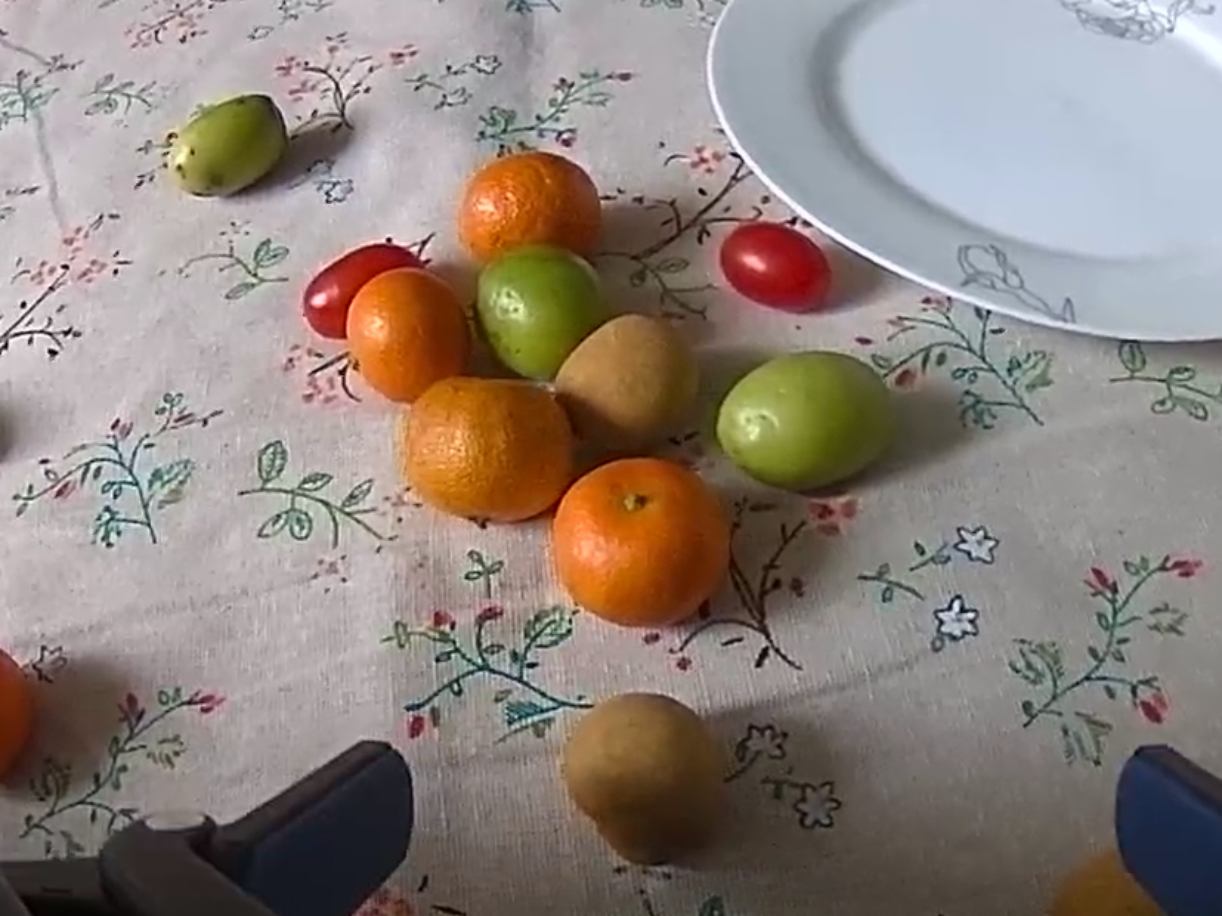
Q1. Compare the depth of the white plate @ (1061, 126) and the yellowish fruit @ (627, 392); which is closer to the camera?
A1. yellowish fruit

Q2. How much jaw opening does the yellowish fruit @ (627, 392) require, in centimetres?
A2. 2.8

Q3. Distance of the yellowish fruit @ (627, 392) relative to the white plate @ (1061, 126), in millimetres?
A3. 162

